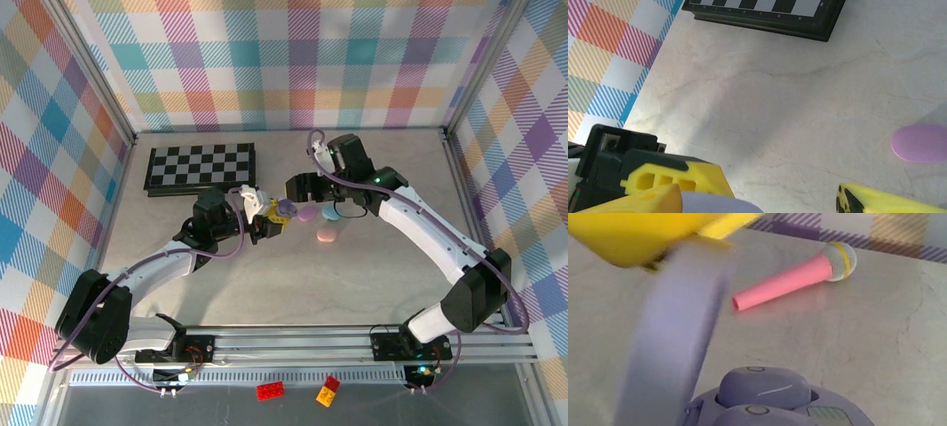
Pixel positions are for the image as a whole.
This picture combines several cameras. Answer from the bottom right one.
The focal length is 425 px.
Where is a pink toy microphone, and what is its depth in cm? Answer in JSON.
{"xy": [793, 276], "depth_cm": 52.7}
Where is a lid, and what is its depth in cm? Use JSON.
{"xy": [664, 376], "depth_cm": 5.3}
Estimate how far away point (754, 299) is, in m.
0.506
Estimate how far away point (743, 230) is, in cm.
69.6
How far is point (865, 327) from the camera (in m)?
0.493
